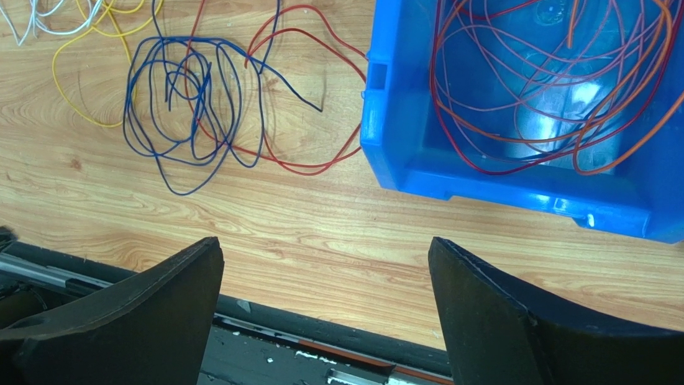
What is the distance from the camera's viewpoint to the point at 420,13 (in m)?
0.205

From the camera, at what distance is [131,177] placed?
1.320ft

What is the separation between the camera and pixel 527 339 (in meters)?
0.076

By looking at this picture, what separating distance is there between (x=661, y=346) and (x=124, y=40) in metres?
0.427

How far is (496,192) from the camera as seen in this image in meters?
0.228

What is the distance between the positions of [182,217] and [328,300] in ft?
0.547

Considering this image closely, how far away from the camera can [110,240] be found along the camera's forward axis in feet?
1.436

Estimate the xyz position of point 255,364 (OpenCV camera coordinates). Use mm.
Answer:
(-89, 175, 400)

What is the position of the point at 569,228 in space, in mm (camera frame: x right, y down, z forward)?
(151, 24, 271)

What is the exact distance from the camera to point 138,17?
0.352 metres

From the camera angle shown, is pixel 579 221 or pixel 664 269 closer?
pixel 579 221

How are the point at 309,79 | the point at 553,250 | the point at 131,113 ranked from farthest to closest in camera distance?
the point at 131,113 > the point at 309,79 > the point at 553,250

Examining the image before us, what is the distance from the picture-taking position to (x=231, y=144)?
34.9 centimetres

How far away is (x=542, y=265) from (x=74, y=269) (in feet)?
1.698

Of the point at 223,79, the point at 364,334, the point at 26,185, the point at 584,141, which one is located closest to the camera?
the point at 584,141

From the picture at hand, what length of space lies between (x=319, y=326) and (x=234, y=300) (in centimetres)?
9.9

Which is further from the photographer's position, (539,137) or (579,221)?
(539,137)

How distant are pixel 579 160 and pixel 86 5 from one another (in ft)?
1.436

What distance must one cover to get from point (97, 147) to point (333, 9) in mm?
290

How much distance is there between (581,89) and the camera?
0.809 ft

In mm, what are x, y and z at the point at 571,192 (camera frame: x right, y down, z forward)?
(124, 0, 222)

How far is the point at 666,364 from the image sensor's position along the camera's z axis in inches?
1.93

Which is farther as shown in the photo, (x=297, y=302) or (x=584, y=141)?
(x=297, y=302)
